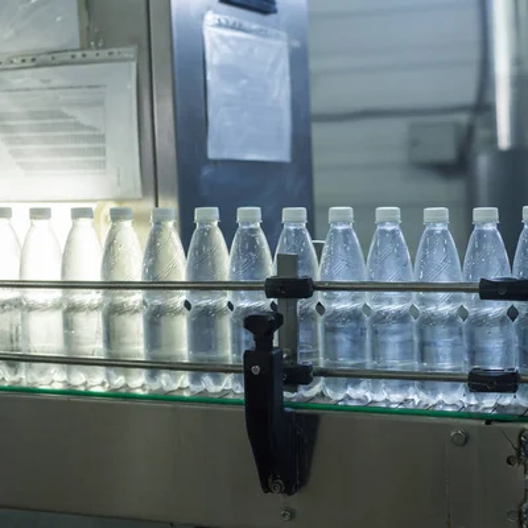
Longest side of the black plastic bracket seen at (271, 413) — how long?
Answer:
~0.19 meters
